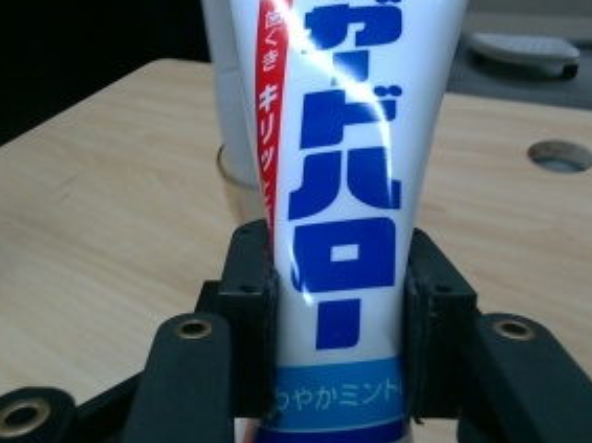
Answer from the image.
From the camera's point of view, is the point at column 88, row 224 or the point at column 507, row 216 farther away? point at column 88, row 224
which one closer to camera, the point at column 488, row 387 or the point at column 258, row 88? point at column 488, row 387
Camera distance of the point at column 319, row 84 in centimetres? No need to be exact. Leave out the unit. 8
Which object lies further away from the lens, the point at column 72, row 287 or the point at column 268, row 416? point at column 72, row 287
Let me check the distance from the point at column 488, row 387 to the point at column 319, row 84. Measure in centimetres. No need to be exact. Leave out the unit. 6
